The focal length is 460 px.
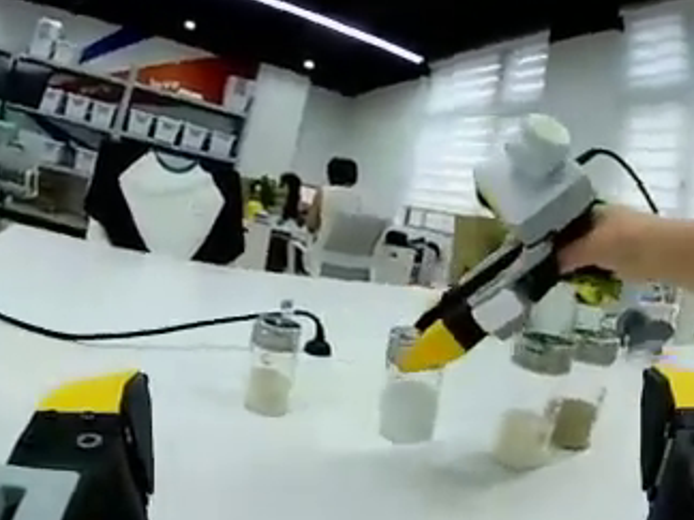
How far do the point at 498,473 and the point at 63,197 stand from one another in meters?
4.97

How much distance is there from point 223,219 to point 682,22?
113.52 inches

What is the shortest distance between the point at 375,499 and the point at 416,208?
4.24 metres

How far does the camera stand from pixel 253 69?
516.0cm

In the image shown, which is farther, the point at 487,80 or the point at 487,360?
the point at 487,80

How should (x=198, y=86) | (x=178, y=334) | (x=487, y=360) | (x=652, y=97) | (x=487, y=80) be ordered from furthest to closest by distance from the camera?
(x=198, y=86)
(x=487, y=80)
(x=652, y=97)
(x=487, y=360)
(x=178, y=334)

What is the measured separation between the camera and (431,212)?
4198 mm

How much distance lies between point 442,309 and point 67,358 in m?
0.36

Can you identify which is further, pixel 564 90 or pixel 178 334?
pixel 564 90

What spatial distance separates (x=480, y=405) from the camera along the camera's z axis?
0.51 metres

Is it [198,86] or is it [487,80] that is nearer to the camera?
[487,80]

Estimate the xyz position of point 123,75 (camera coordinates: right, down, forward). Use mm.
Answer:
(-2647, -1967, 4411)

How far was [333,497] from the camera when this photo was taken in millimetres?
293

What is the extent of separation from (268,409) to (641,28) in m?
3.20

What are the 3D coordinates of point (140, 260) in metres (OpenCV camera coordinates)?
(-0.458, 0.016, 0.926)

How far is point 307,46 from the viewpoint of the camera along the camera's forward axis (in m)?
4.96

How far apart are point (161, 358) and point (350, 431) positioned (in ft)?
0.73

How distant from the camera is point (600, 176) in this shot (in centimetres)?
254.7

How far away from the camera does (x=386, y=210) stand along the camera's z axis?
4906mm

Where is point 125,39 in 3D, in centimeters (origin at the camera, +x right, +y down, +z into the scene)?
(-278.7, -249.8, 450.6)

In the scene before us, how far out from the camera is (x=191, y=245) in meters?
1.16

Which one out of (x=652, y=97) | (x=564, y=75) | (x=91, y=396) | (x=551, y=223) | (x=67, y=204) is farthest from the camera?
(x=67, y=204)

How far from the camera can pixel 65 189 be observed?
411.4cm
